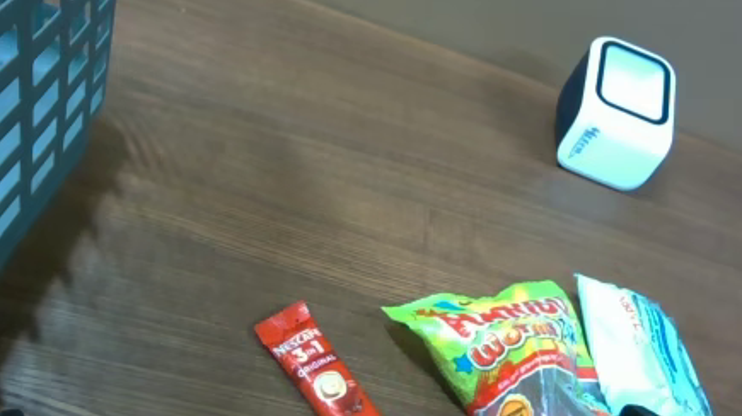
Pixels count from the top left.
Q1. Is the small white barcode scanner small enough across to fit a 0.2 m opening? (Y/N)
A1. Y

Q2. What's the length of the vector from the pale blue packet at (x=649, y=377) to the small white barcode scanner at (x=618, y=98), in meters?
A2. roughly 0.280 m

